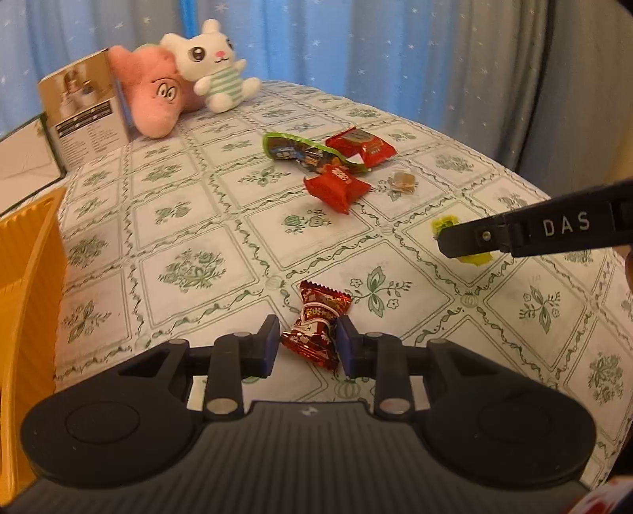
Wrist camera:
[request] Depth of the spot at pixel (390, 244) from the viewer?
(A) 22.3 cm
(B) 12.9 cm
(C) 38.5 cm
(D) 7.5 cm
[reply] A
[request] What's the distance to the spot at pixel (61, 188) from the camera position?
(A) 5.4 cm
(B) 2.8 cm
(C) 10.4 cm
(D) 20.3 cm
[reply] D
[request] Can you measure the spot at pixel (527, 171) to the spot at pixel (538, 279)?
(A) 109.4 cm
(B) 39.4 cm
(C) 23.7 cm
(D) 65.7 cm
[reply] A
[request] At what distance from the camera does the spot at pixel (538, 279) appear?
(A) 12.5 cm
(B) 18.5 cm
(C) 5.7 cm
(D) 8.4 cm
[reply] B
[request] the camera and the spot at pixel (106, 343) more than 11 cm apart?
(A) Yes
(B) No
[reply] A
[request] Report the point-to-point distance between the spot at pixel (106, 343) and the spot at pixel (259, 63).
(A) 38.4 cm
(B) 20.7 cm
(C) 71.4 cm
[reply] C
[request] How far into the scene is the spot at pixel (361, 346), counting from the camera?
(A) 5.5 cm
(B) 10.2 cm
[reply] B
[request] the depth at the spot at pixel (527, 171)?
(A) 93.7 cm
(B) 65.7 cm
[reply] A
